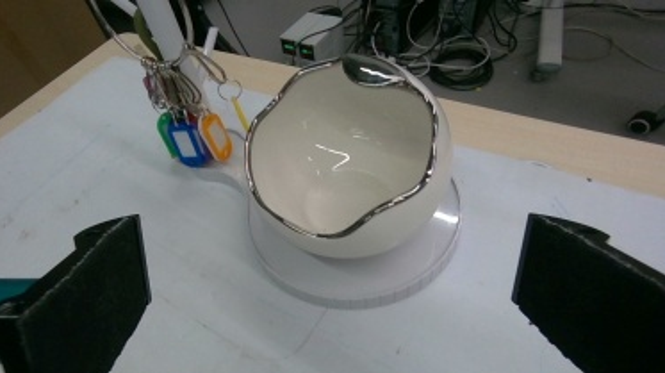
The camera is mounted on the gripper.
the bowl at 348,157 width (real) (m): 0.13
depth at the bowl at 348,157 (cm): 31
